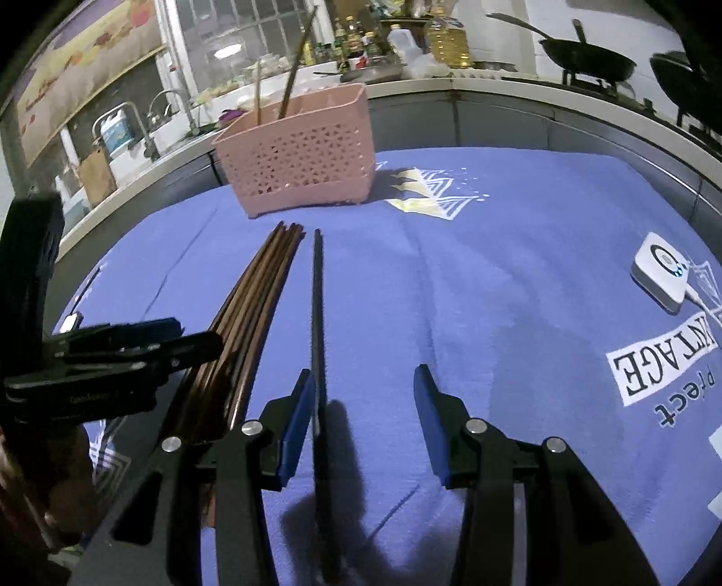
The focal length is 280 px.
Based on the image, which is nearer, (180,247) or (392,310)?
(392,310)

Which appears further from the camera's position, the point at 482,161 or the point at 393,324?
the point at 482,161

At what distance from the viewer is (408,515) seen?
9.1cm

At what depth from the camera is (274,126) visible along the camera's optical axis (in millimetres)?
211

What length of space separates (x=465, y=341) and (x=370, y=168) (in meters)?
0.213

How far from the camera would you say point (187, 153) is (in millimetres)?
537

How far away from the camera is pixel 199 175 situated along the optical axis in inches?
23.37

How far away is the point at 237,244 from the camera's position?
0.859 feet

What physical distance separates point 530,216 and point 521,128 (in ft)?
1.705

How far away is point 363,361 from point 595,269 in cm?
18.6

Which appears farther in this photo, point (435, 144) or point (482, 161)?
point (435, 144)

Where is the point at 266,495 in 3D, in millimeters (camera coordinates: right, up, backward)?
(-47, -91, -107)

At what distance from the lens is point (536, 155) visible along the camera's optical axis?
1.050ft

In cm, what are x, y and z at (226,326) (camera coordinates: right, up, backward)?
(-9.7, -1.2, -18.0)

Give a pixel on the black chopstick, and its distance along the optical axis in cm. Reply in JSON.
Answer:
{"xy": [317, 316], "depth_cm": 17.5}

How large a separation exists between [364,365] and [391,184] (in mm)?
224

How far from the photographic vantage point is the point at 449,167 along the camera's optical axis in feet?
1.005

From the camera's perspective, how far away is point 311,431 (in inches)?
4.98
